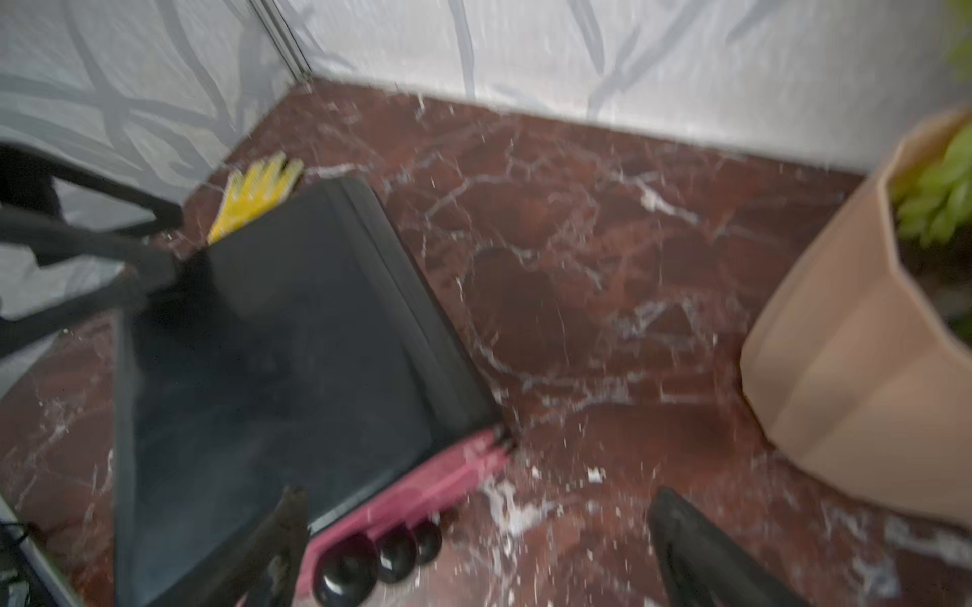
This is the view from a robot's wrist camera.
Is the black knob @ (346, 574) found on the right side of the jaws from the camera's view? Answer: nope
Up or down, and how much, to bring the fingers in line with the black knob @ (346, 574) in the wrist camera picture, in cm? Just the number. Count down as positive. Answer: 8.3
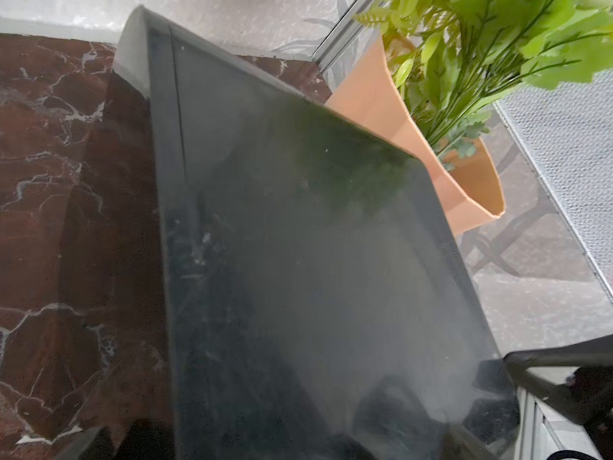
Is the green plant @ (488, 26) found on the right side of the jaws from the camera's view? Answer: yep
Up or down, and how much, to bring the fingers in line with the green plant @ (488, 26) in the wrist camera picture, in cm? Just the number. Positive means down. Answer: -11.7
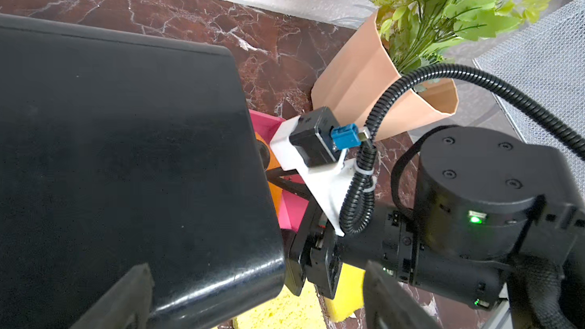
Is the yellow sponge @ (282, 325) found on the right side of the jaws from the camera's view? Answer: yep
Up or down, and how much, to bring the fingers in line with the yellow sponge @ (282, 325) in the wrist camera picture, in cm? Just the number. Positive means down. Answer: 25.8
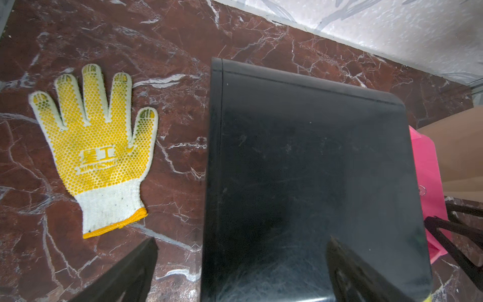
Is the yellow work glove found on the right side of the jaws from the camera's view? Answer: nope
